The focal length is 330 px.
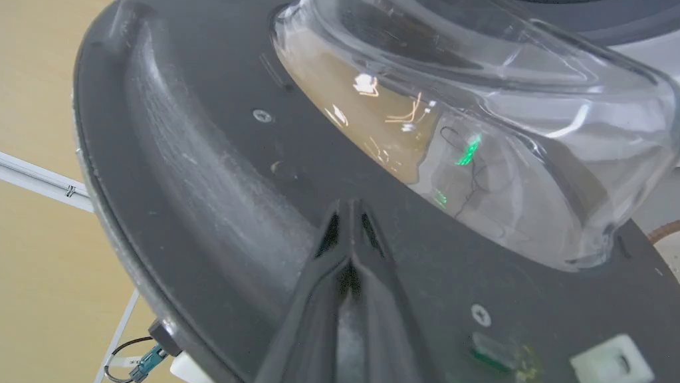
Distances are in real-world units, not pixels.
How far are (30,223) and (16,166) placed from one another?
6.89 inches

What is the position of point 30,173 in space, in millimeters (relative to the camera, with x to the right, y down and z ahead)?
(-872, -52, 905)

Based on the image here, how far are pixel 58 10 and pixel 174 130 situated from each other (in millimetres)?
1054

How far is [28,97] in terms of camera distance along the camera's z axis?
0.825m

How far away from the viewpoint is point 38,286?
88.2 centimetres

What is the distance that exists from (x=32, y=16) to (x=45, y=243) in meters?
0.587

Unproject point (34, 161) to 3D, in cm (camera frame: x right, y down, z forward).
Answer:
(-85.2, -8.4, 89.5)

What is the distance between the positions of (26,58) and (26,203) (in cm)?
38.8

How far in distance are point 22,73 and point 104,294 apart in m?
0.609

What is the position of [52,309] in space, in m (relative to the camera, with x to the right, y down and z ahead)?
(-0.795, 0.327, 0.889)

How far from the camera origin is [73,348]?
2.956 feet

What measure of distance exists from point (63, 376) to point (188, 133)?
120.9 centimetres

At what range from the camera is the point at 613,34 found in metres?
0.304

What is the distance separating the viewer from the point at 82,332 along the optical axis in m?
0.897

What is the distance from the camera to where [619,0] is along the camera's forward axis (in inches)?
11.73

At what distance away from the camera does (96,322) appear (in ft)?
2.934

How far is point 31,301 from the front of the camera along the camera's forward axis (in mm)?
880

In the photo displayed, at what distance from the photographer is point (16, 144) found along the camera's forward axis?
0.874 m
